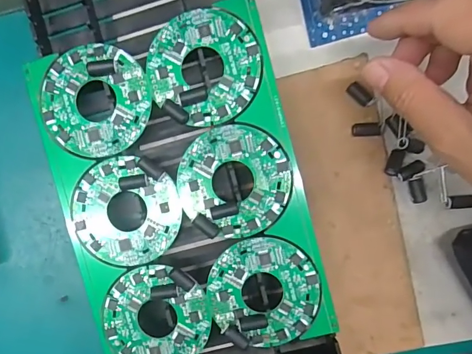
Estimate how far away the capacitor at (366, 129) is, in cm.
27.1
